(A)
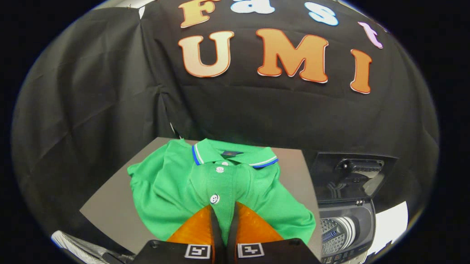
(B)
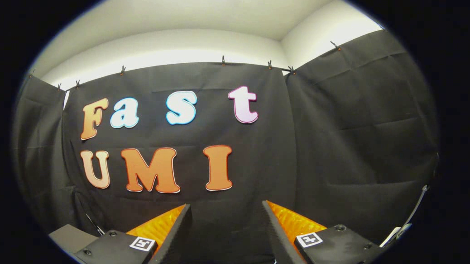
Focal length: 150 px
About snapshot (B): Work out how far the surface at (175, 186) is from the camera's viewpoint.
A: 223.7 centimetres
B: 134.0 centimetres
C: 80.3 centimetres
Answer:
C
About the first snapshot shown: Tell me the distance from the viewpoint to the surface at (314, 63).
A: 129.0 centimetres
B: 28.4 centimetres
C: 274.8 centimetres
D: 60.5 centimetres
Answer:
D
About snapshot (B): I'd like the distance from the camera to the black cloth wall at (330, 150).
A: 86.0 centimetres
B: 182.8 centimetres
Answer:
A
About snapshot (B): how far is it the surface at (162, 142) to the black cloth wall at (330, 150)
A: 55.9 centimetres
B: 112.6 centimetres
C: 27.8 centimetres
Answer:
B
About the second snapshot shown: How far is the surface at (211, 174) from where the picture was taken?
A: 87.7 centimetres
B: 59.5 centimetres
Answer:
A
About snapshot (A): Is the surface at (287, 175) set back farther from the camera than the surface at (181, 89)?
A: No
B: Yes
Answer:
A
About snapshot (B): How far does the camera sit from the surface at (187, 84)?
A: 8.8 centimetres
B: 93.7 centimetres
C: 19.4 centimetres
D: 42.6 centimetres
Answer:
B
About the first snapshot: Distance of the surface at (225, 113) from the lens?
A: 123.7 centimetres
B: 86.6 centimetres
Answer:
B
